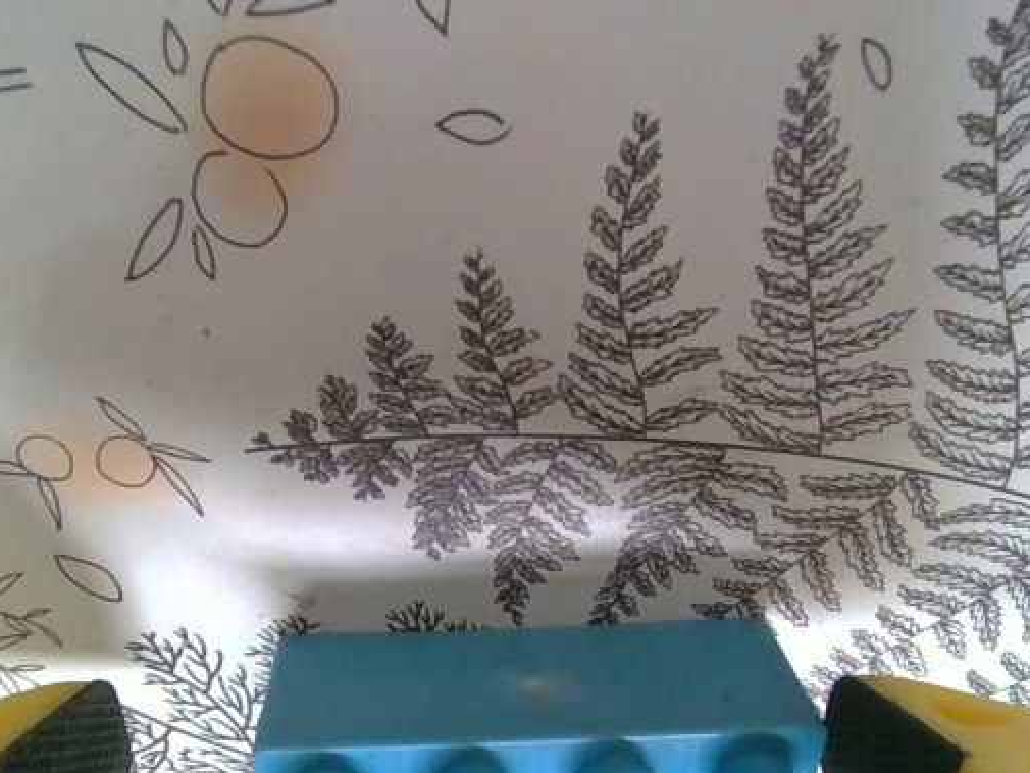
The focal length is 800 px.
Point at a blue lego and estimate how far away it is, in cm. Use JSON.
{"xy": [625, 769], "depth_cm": 8.7}
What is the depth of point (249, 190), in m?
0.079
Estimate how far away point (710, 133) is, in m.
0.078
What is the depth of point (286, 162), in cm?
7.8
